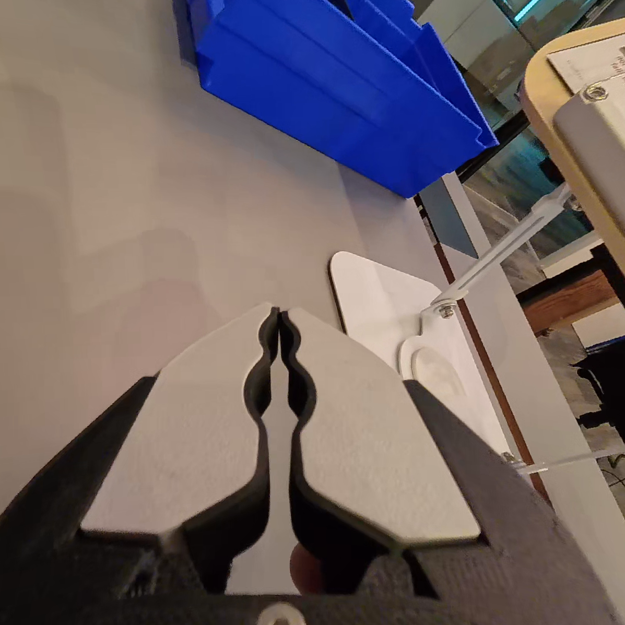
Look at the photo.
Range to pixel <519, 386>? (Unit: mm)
454 mm
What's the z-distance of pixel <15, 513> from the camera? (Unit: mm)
61 mm
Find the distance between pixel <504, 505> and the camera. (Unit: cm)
7.1 cm
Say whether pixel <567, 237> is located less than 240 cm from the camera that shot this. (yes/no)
no
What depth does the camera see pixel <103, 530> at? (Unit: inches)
2.4 in
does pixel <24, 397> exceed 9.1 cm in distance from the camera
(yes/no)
yes
